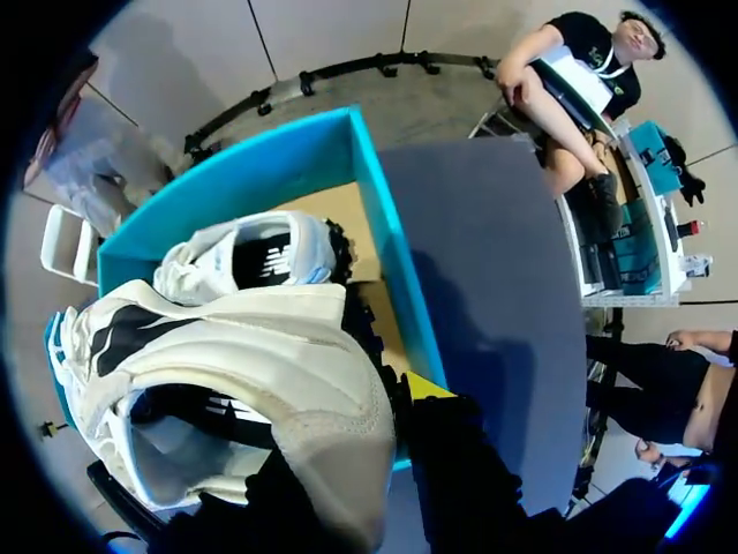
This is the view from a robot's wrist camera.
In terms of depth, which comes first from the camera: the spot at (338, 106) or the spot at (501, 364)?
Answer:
the spot at (501, 364)
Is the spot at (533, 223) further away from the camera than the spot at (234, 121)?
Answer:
no
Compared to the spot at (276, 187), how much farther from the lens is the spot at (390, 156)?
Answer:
2.8 in
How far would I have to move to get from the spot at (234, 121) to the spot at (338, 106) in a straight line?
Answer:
27.6 in
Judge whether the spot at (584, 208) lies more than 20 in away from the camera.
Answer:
yes
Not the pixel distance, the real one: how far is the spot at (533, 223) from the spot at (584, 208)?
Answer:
42.1 in
